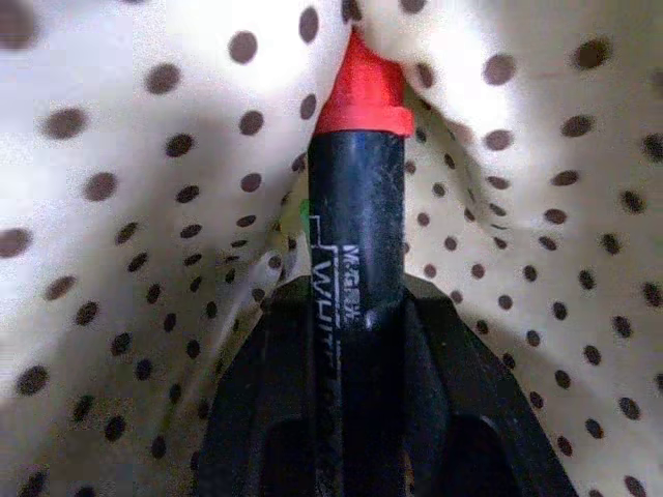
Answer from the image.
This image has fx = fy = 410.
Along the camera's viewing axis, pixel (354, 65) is 7 centimeters out.
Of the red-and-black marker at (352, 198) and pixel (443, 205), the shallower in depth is the red-and-black marker at (352, 198).
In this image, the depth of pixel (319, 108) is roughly 7 centimeters.
